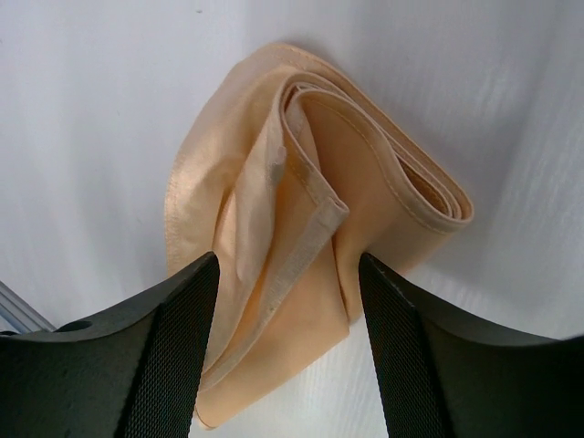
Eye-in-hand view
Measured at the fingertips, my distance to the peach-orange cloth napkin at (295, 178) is 3.6 cm.
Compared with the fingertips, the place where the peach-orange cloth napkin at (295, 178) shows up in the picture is higher.
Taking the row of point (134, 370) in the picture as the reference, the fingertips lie above it.
